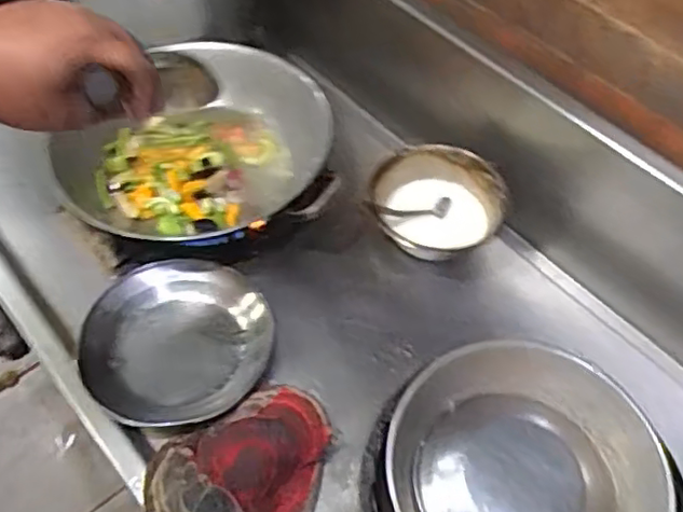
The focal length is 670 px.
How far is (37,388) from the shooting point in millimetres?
1528

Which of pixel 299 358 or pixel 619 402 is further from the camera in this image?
pixel 299 358

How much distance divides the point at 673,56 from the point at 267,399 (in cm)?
56.8

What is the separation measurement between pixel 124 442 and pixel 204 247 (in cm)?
27.7

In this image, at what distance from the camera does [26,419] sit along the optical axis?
59.48 inches

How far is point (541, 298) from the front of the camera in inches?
34.82

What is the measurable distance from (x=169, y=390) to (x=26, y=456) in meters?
0.927

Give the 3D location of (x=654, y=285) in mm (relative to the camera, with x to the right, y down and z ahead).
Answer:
(435, 41, 939)

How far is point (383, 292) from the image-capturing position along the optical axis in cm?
87.8

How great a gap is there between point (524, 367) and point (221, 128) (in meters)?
0.542

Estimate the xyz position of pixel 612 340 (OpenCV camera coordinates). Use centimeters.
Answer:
(34.3, 10.7, 85.4)

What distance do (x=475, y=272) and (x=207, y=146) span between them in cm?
41.7

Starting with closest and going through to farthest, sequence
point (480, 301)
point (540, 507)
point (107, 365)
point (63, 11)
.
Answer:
point (63, 11)
point (540, 507)
point (107, 365)
point (480, 301)

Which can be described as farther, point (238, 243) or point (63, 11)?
point (238, 243)

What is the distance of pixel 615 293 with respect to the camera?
1000 millimetres

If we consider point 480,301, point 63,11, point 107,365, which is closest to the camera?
point 63,11

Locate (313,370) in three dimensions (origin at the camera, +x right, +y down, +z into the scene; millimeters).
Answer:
(-34, 137, 806)

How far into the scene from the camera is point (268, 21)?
1.101m

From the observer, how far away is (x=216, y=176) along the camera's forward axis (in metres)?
0.919

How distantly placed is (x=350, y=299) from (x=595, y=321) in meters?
0.317

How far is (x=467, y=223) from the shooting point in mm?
902

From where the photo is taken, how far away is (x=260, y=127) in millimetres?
967
